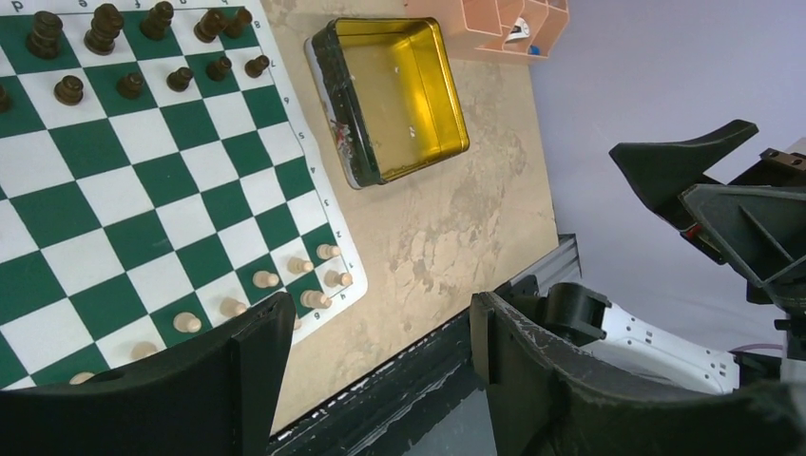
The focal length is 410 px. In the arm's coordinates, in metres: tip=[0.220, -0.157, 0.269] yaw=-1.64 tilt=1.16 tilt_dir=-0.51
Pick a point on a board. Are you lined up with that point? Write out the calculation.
Board: at (143, 190)
Where the gripper would land if it went straight down: (176, 294)
Offset right in the image ≈ -0.032 m
Offset up in the image ≈ 0.080 m
Image right, in the arm's axes = (cos(yaw), sin(yaw)) = (cos(-1.64), sin(-1.64)) = (-0.069, -0.998)
Image up, in the arm's axes = (-sin(yaw), cos(yaw)) = (0.998, -0.069)
Move = offset right × image right + offset up × image up = -0.032 × (-0.069, -0.998) + 0.080 × (0.998, -0.069) = (0.082, 0.026) m
New position = tip + move = (0.220, -0.157) + (0.082, 0.026) = (0.302, -0.131) m
Distance to move = √(0.082² + 0.026²) = 0.086 m
Lined up (within 0.02 m)? 0.086 ≥ 0.02, so no
